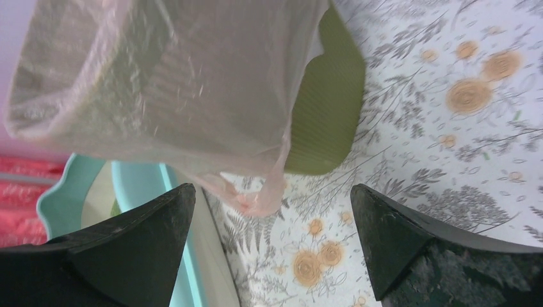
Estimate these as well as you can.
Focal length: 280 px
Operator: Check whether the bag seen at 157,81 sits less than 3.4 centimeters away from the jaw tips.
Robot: Nope.
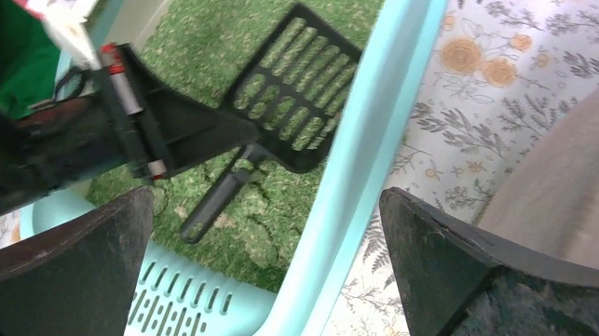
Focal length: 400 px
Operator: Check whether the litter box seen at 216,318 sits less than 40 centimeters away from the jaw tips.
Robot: Yep.
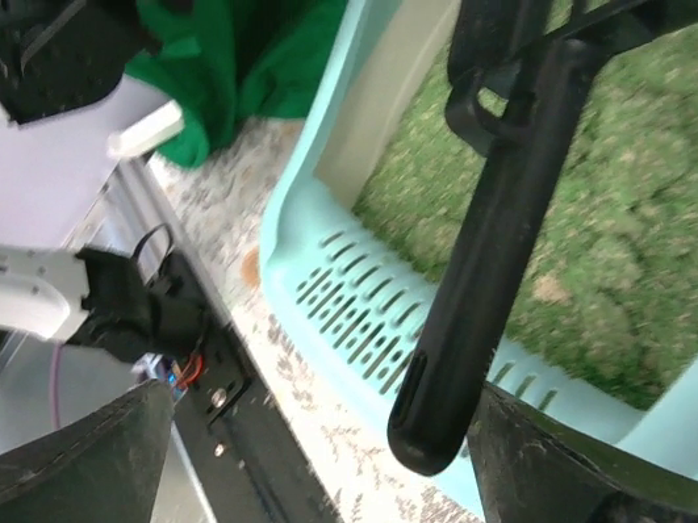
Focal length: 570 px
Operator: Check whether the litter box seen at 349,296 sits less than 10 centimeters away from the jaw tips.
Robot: Nope.
